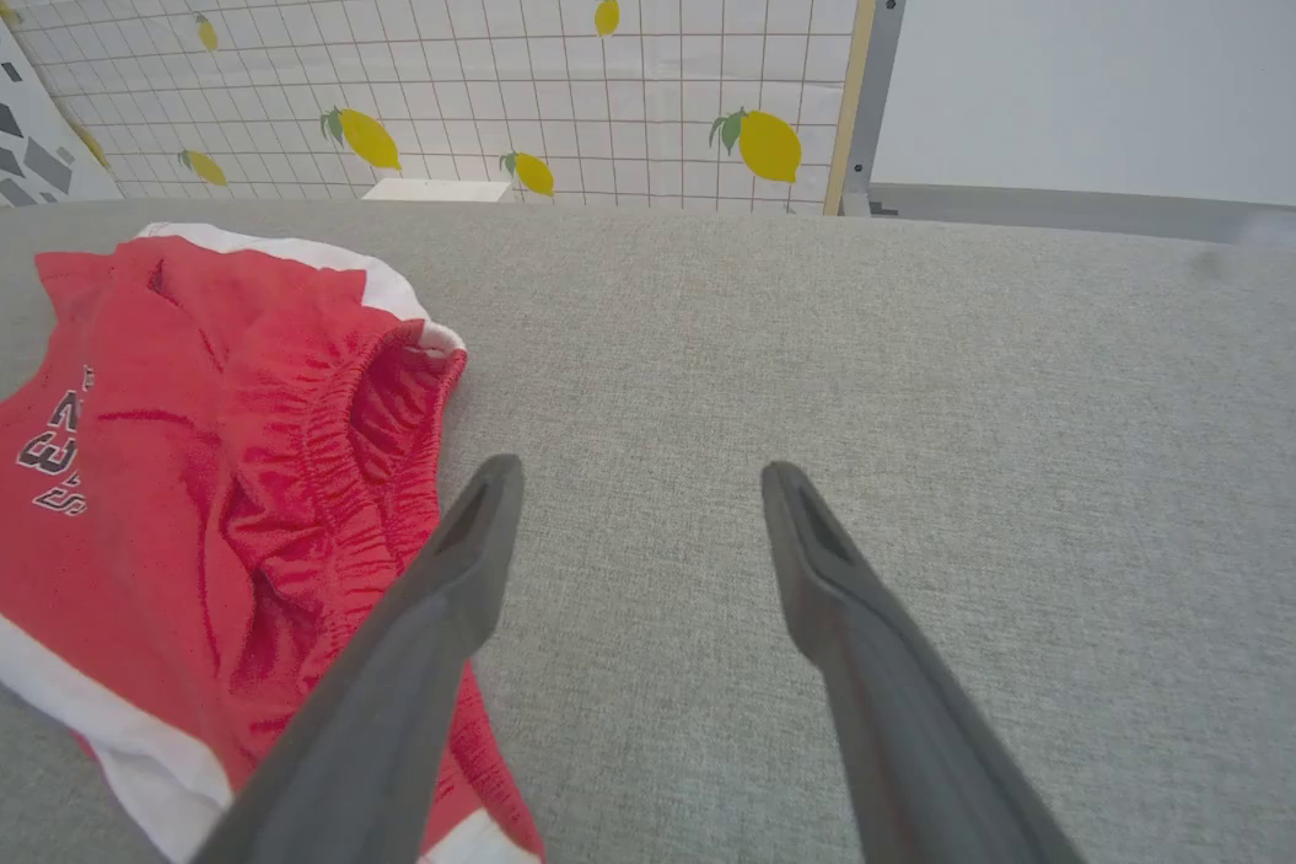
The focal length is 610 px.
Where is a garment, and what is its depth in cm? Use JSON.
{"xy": [146, 540], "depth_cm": 17.1}
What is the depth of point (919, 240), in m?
0.33
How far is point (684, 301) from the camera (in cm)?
29.0
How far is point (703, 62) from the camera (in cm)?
73.5
